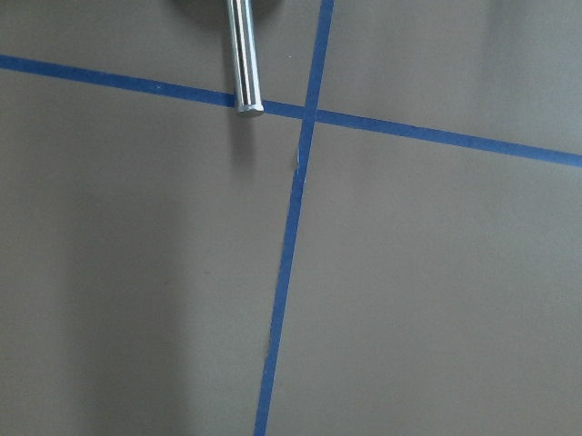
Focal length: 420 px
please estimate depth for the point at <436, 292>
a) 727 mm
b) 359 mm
b)
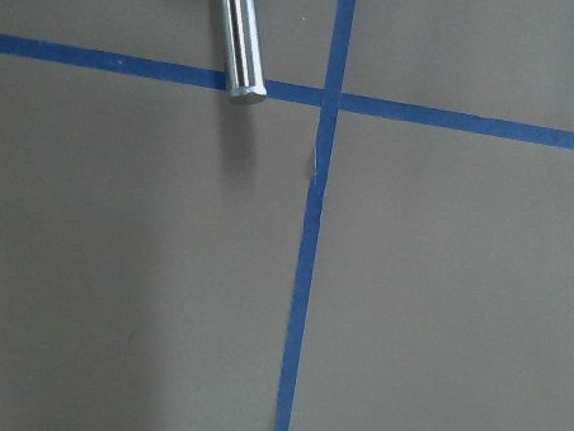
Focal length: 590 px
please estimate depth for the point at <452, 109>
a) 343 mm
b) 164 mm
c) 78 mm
a)
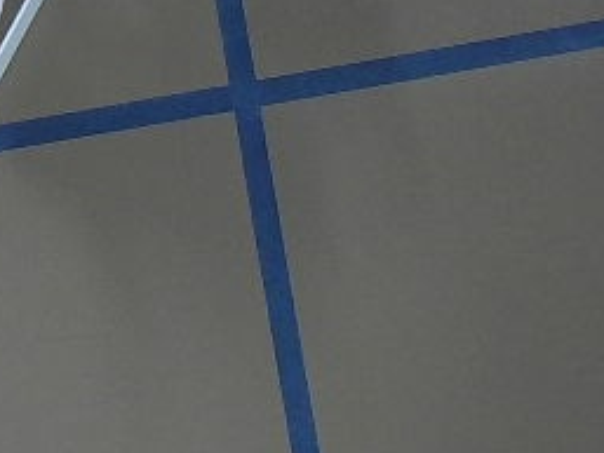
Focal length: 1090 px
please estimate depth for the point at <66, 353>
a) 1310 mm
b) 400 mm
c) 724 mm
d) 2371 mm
b)
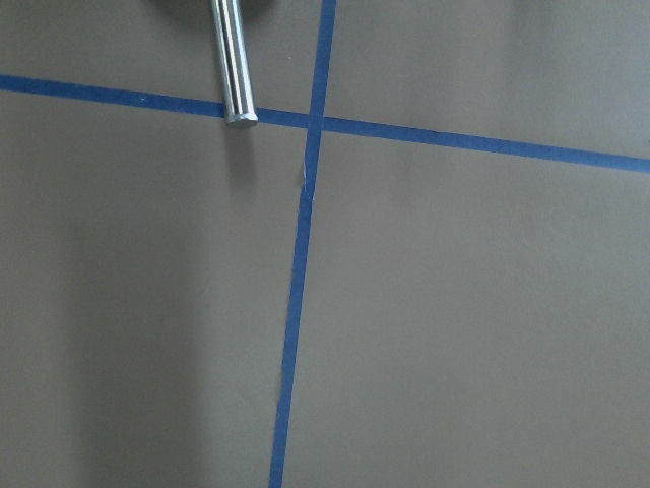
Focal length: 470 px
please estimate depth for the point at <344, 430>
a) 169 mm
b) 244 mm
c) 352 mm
c)
